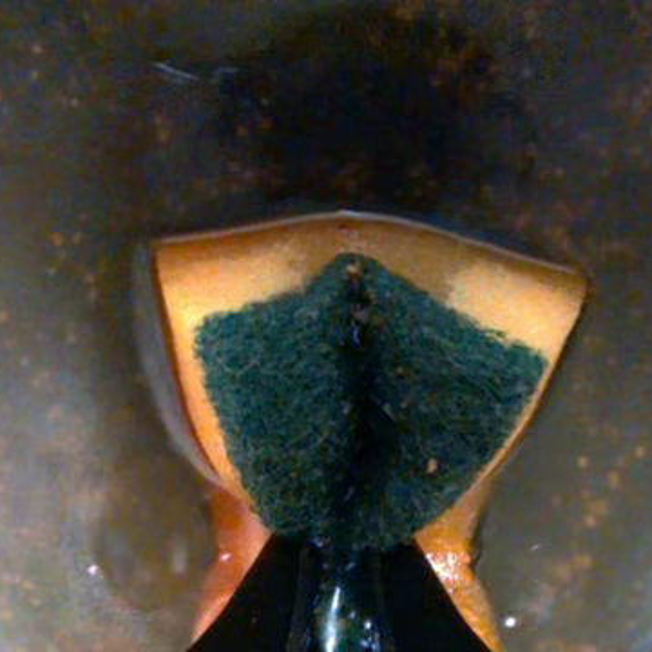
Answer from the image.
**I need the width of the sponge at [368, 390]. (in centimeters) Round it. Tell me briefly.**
I'd estimate 4 cm.

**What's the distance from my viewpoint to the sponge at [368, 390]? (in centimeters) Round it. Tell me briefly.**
It's about 8 cm away.

